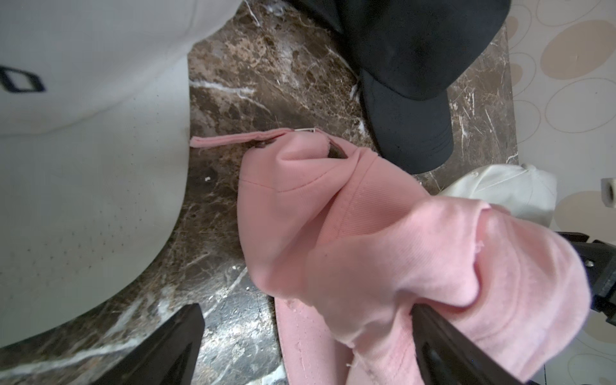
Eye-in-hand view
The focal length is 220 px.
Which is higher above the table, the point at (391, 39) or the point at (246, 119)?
point at (391, 39)

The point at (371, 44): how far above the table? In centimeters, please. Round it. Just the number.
4

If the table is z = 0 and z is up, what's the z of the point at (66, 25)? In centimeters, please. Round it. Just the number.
7

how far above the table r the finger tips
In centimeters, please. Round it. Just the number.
7

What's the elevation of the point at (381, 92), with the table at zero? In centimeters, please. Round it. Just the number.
2

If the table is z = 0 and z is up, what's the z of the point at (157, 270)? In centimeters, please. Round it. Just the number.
0

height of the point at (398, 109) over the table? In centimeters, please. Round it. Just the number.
2

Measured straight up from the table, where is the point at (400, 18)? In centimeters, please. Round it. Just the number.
6

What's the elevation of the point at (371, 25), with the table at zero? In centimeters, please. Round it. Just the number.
5

